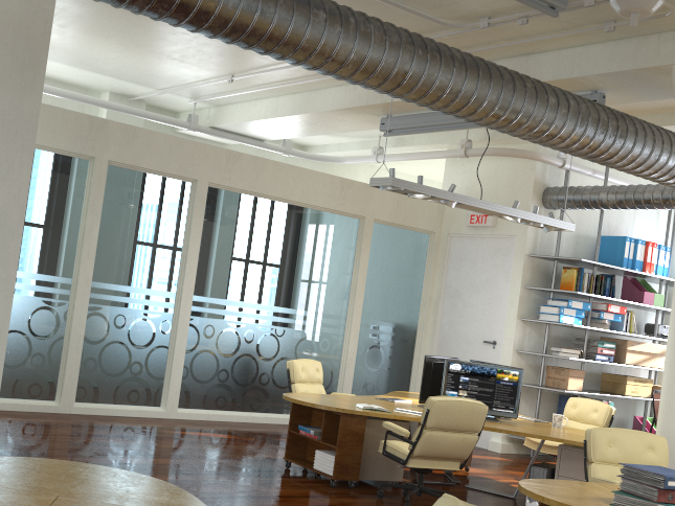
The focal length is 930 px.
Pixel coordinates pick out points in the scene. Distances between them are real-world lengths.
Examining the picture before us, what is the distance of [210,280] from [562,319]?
4853mm

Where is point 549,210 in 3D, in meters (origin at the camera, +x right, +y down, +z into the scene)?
(2.94, -0.60, 13.83)

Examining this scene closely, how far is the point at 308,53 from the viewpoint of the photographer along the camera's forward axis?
261 inches

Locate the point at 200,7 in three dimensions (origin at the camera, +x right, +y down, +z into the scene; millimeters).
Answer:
(-880, -1581, 5937)

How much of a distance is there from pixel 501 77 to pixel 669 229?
8.09 metres

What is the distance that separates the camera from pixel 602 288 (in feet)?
45.6

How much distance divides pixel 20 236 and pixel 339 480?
3.85 m

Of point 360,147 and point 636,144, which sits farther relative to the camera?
point 360,147

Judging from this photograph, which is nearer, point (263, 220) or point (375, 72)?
point (375, 72)

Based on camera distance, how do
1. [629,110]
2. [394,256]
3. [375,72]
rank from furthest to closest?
[394,256] > [629,110] > [375,72]

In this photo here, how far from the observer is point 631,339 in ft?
50.3

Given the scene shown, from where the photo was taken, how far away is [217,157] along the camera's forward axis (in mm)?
11783

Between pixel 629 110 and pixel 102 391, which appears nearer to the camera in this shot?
pixel 102 391

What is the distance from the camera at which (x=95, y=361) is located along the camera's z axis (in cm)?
1080

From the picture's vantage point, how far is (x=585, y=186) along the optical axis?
13.3 meters

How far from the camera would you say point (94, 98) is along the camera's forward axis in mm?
12586

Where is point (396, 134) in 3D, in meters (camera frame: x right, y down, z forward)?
(0.70, -1.46, 11.75)

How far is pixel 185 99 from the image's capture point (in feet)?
44.7

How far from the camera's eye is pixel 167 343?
11478mm

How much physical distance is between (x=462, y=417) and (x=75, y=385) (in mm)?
4724

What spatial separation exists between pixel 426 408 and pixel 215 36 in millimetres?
3683

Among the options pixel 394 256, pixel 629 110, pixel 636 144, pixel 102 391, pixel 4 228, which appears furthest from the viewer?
pixel 394 256

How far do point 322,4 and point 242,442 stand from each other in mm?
5538
